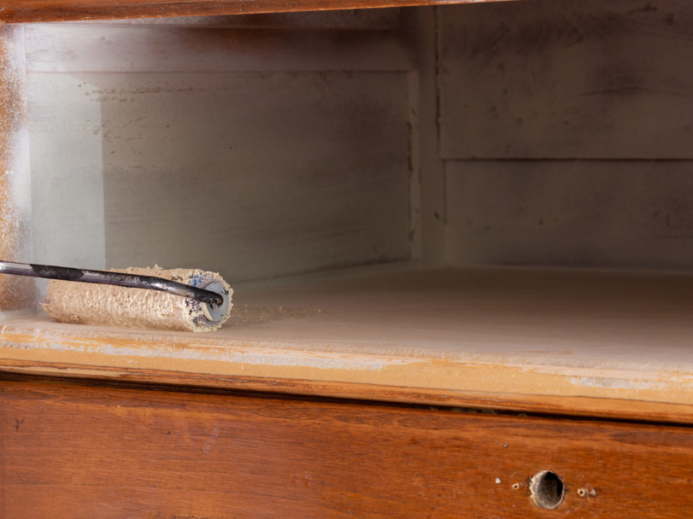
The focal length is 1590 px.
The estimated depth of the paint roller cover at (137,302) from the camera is 81.5 cm.
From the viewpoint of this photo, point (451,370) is 74.4 cm away.
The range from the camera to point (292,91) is 102.3 cm.
